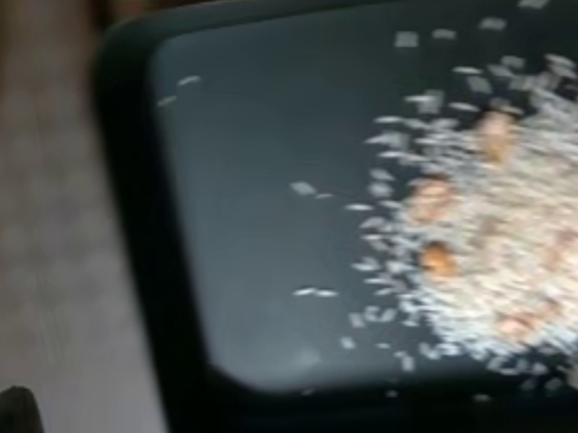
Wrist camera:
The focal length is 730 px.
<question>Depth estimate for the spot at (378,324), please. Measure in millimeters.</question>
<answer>297 mm</answer>
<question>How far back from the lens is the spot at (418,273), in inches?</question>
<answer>11.3 in</answer>
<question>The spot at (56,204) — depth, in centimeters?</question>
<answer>29.8 cm</answer>
